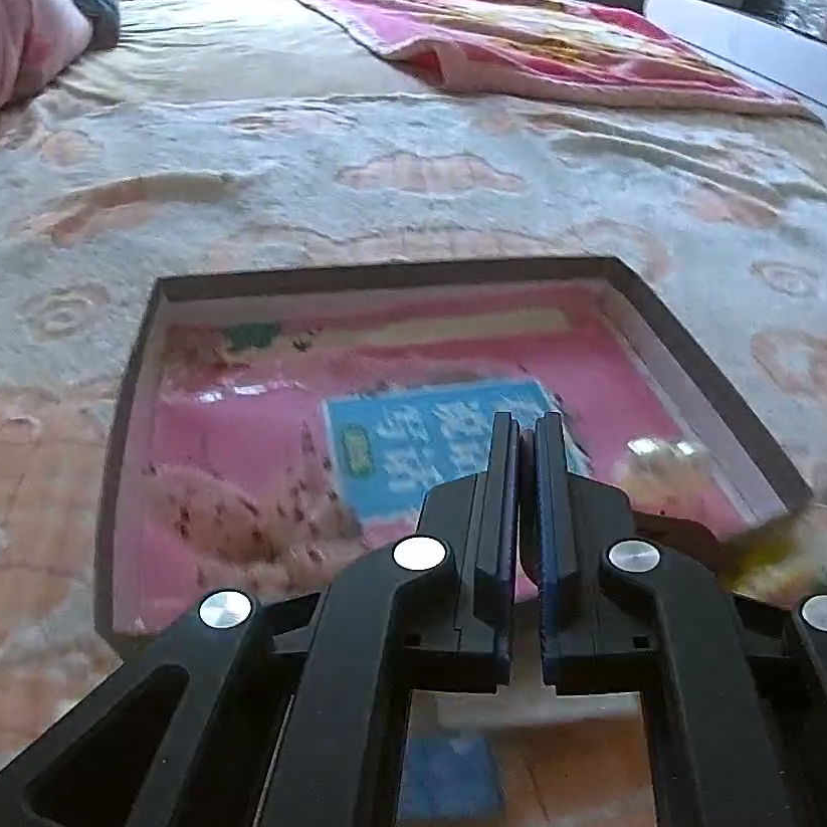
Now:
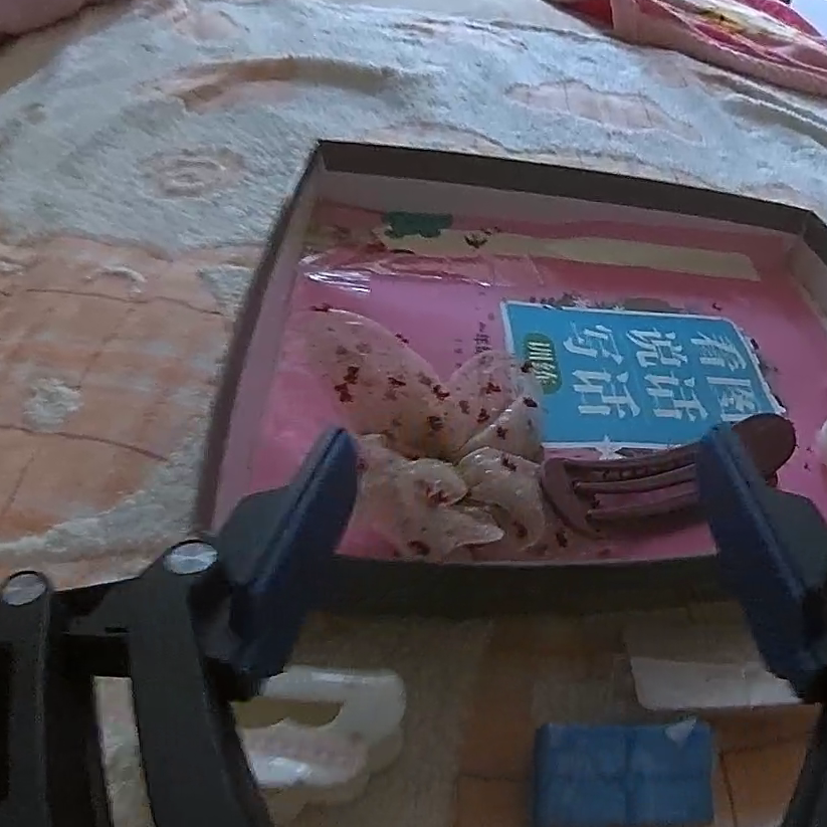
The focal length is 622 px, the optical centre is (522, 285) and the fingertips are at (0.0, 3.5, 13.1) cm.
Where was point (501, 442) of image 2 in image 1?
[316, 535]
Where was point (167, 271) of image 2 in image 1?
[57, 412]
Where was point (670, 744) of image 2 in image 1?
[454, 753]
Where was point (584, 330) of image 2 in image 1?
[395, 414]
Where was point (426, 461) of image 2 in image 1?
[255, 565]
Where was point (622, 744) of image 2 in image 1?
[421, 757]
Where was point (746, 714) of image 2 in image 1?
[541, 728]
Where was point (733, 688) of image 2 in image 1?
[517, 706]
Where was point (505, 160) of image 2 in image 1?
[321, 266]
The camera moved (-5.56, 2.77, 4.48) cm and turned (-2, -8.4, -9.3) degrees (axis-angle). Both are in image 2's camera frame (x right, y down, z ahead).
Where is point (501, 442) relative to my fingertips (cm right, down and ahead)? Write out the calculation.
Same point in image 1: (316, 535)
Lens distortion: too large to triangulate
Depth by eye ≈ 19.3 cm
Right of the camera = (x - centre x) × depth / focal length = (501 - 522) × 19.3 / 622 = -0.7 cm
Down from the camera = (y - centre y) × depth / focal length = (442 - 285) × 19.3 / 622 = 4.9 cm
From the fingertips = (right, down, depth) - fingertips = (-0.7, 4.9, 19.3) - (0.0, 3.5, 13.1) = (-0.7, 1.4, 6.2) cm
If I closed now, would that point be between the fingertips? no
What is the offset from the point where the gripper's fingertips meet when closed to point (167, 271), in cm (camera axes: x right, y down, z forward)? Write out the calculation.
Same point in image 1: (57, 412)
Lens distortion: too large to triangulate
Depth by eye ≈ 25.6 cm
Right of the camera ≈ -16.6 cm
Down from the camera ≈ -0.6 cm
From the fingertips = (right, down, depth) - fingertips = (-16.6, -0.6, 25.6) - (0.0, 3.5, 13.1) = (-16.6, -4.1, 12.5) cm
If I closed now, would that point be between the fingertips? no
